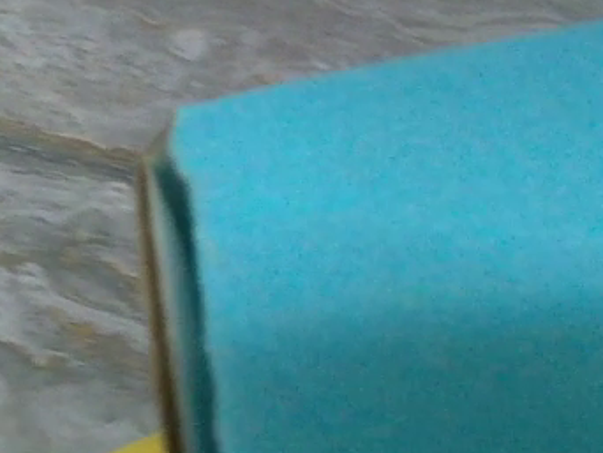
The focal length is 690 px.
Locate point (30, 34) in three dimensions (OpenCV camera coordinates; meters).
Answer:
(-0.080, -0.057, 0.199)

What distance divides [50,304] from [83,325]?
1.1cm

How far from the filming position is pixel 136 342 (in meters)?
0.17

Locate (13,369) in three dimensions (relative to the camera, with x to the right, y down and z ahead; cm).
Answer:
(-7.4, 3.6, 17.5)

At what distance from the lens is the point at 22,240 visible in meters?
0.18

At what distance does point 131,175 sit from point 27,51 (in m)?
0.05

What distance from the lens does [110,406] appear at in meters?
0.17

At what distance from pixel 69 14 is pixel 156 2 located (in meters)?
0.03

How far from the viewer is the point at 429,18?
189 millimetres

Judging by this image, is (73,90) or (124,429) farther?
(73,90)

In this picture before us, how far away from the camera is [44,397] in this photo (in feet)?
0.57

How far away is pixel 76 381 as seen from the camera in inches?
6.82

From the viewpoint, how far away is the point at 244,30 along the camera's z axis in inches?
7.59

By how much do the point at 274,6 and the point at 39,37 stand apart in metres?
0.07

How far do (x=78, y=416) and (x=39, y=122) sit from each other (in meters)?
0.08

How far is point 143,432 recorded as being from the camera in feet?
0.55

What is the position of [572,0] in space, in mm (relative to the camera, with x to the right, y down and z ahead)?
(73, -61, 187)

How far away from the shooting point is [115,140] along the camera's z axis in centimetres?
18.8
